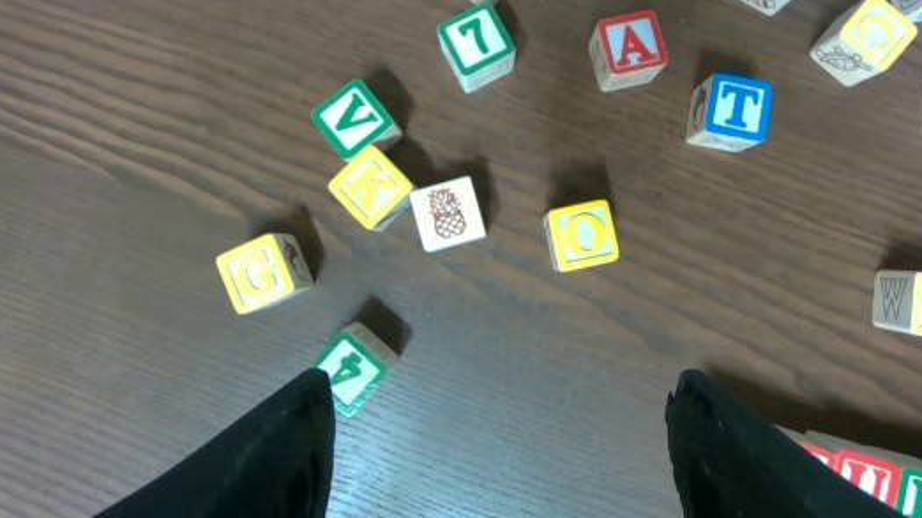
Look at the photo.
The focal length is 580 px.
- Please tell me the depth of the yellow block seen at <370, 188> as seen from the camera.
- approximately 0.275 metres
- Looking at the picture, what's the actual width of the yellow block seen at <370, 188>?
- approximately 0.030 metres
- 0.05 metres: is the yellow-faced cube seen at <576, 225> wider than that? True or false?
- false
